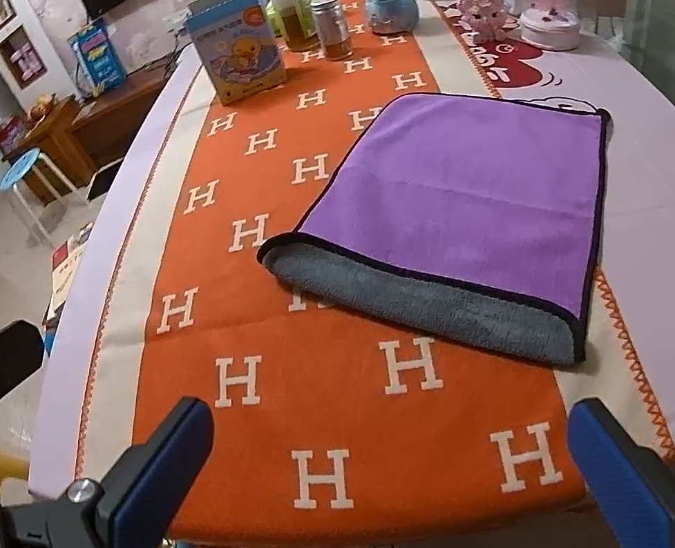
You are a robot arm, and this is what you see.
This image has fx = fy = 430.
Q: Where along the depth axis is the spot at (407, 534), counting from the camera?
A: 25.5 centimeters
Q: Where along the depth axis is the spot at (447, 357), counting from the camera?
A: 31.9 centimeters
Q: Where along the depth axis is the spot at (428, 466), counting from the camera?
A: 27.3 centimeters
